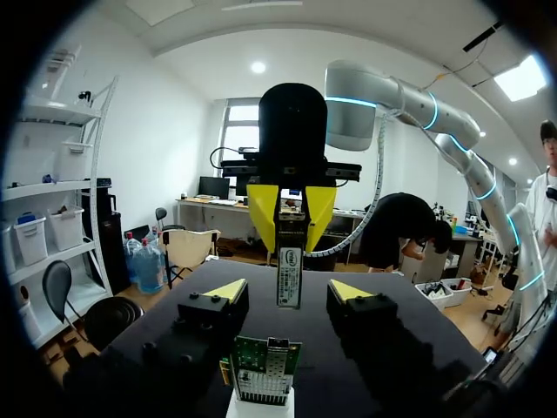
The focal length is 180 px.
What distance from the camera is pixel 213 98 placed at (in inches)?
107.14

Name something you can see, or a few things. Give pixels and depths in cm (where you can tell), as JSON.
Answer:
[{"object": "green circuit board", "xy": [263, 364], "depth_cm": 11.3}, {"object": "optical module", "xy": [289, 274]}]

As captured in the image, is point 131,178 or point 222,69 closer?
point 131,178

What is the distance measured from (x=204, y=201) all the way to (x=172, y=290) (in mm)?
2279

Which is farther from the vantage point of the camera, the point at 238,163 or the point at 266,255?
the point at 266,255

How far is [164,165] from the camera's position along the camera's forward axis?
2064mm

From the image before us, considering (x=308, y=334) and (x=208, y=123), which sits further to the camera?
(x=208, y=123)

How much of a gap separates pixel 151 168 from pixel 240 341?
2523mm

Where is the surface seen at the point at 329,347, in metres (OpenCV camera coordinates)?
(0.074, 0.235, 0.252)

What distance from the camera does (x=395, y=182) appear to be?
2.62 m

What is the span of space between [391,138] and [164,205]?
3736 mm

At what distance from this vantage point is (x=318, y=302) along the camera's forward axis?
0.40m

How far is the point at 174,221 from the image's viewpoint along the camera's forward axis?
2.46m

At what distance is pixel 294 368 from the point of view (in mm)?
113

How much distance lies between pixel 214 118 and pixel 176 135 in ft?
3.32

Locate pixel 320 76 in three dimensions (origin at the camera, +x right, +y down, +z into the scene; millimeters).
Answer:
(451, -1835, 1928)

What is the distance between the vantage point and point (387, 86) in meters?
0.23

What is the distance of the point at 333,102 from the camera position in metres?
0.27
